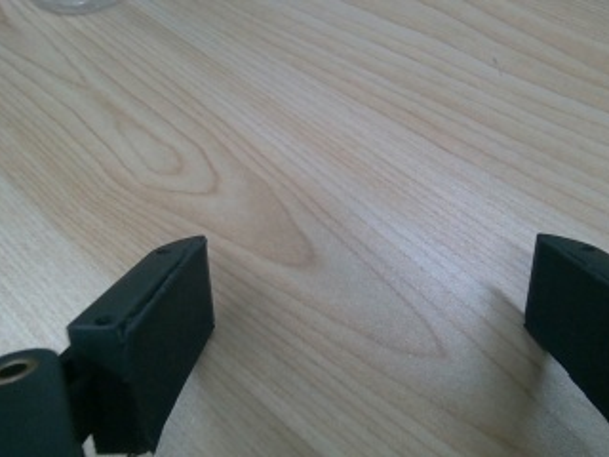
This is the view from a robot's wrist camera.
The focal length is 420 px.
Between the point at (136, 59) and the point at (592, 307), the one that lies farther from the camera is the point at (136, 59).
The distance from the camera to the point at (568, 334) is 0.073 metres.
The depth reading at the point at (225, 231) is 0.116 metres.
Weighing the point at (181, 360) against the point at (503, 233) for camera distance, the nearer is the point at (181, 360).
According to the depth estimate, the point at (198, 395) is 0.096 metres from the camera.
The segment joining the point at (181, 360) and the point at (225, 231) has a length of 0.046 metres.
